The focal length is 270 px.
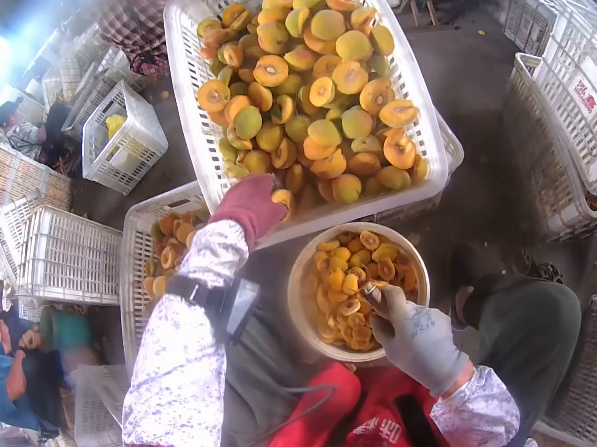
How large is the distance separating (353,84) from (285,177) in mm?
209

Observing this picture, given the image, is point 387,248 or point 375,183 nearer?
point 375,183

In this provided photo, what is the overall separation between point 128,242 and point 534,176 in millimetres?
1151

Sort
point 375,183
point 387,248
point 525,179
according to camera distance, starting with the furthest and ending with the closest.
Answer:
point 525,179
point 387,248
point 375,183

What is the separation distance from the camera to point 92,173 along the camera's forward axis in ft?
2.85

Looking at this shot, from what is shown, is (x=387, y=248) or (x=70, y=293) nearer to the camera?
(x=387, y=248)

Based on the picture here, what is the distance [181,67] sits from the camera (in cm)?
37.0

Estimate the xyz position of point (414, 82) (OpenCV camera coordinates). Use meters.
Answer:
(0.162, -0.205, 0.320)

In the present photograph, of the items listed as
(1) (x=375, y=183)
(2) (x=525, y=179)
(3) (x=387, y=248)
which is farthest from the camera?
(2) (x=525, y=179)

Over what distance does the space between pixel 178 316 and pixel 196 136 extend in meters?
0.28

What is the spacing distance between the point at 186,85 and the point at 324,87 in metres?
0.23

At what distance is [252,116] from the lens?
417 millimetres

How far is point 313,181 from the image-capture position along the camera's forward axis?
0.47 metres

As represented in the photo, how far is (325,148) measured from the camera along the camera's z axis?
1.289 ft

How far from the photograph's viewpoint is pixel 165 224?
2.282ft

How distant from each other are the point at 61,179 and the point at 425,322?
2.05 meters

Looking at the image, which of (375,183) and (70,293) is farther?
(70,293)

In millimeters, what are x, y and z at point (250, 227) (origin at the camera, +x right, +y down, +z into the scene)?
(-59, 5, 329)

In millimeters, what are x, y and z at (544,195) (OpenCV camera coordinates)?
(634, -89, 475)

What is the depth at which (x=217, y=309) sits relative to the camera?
0.847 ft

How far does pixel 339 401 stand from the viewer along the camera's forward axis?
0.35m

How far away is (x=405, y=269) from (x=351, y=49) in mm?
401

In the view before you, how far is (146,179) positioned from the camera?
3.641 feet
